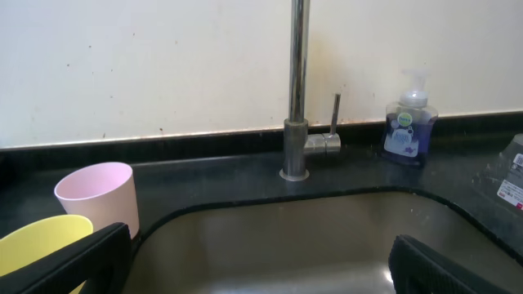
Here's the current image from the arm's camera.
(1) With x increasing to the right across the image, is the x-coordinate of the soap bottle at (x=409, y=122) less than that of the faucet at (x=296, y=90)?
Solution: No
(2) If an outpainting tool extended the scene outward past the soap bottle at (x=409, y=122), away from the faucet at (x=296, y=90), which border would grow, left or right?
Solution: Right
